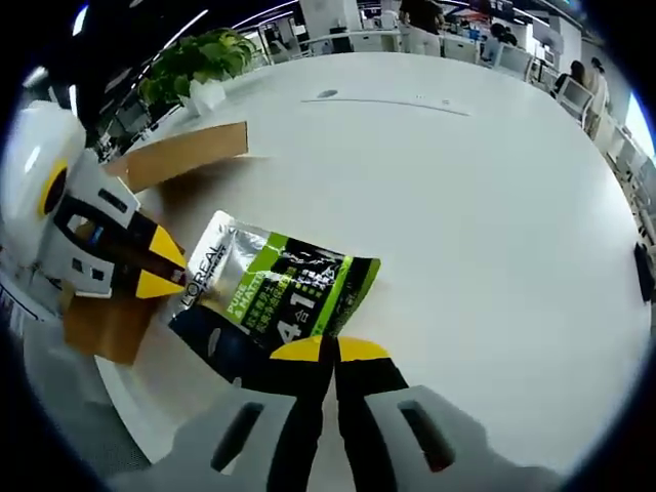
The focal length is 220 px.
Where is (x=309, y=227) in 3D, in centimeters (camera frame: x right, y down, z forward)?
(-1.6, -1.2, 17.2)

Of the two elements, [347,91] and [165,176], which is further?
[347,91]

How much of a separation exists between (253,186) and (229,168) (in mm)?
73

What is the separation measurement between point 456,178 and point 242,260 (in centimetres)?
20.2

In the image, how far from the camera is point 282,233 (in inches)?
6.86

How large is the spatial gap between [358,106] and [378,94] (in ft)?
0.202

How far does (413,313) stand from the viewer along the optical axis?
120mm

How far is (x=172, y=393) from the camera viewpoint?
0.112 meters

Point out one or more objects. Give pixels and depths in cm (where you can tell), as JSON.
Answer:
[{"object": "potted plant", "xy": [200, 62]}, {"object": "brown shoe box", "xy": [174, 154], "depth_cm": 14.6}]

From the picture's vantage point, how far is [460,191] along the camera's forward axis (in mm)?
161

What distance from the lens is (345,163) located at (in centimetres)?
20.6

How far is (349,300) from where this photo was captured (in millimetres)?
129

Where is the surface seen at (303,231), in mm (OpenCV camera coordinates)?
(-20, -9, 171)

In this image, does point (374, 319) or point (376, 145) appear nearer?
point (374, 319)

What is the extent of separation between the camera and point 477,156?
181 millimetres

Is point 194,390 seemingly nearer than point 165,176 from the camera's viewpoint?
Yes

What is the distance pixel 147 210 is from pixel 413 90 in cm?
51.1

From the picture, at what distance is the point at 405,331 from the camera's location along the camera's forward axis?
0.116 m
